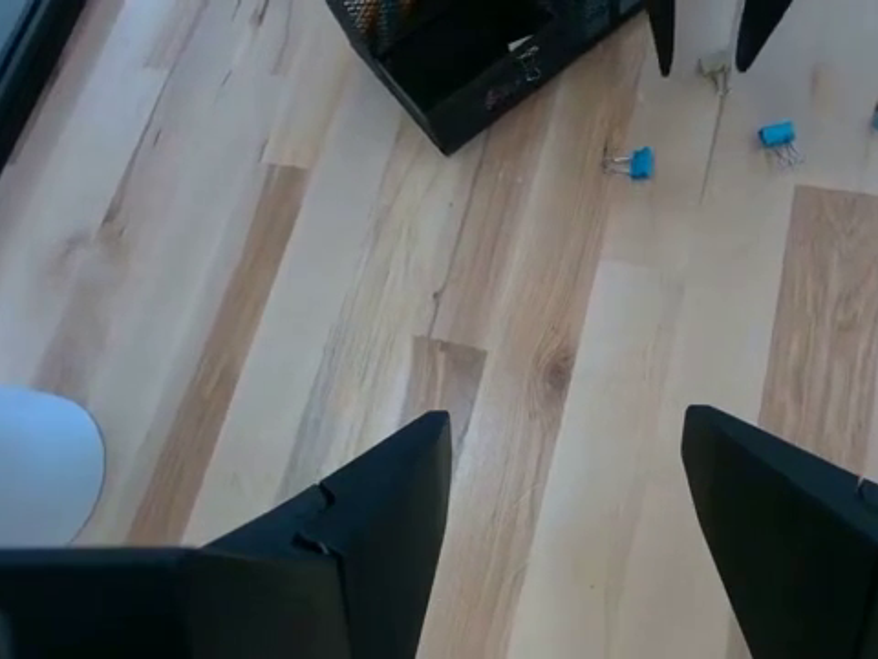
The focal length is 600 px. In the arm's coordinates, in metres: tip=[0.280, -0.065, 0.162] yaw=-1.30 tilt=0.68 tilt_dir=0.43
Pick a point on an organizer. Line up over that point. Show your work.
Organizer: at (474, 54)
Going straight down, the gripper lands at: (589, 496)
Error right in the picture ≈ -0.054 m
Error up in the picture ≈ 0.243 m
Picture right, in the arm's axes = (cos(yaw), sin(yaw)) = (cos(-1.30), sin(-1.30)) = (0.267, -0.964)
Picture up, in the arm's axes = (-sin(yaw), cos(yaw)) = (0.964, 0.267)
Move = error right × picture right + error up × picture up = -0.054 × (0.267, -0.964) + 0.243 × (0.964, 0.267) = (0.220, 0.117) m
New position = tip + move = (0.280, -0.065) + (0.220, 0.117) = (0.500, 0.052) m
Distance to move = √(0.220² + 0.117²) = 0.249 m
Lined up to begin with (within 0.02 m)? 0.249 ≥ 0.02, so no
